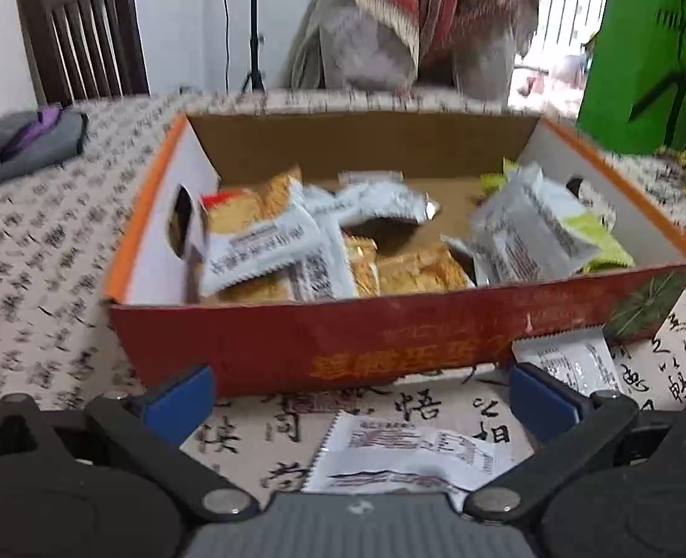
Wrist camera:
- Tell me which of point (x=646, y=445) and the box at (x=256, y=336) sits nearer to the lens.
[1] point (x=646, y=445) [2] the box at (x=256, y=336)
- 1
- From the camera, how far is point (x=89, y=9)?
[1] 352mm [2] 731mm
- 2
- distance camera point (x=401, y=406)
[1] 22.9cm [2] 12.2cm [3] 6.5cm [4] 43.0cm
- 1
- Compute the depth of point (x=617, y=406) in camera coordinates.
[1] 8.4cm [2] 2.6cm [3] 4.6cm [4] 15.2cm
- 1
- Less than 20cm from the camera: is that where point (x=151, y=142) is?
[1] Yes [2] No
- 2
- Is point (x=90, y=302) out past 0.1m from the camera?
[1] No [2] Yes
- 2
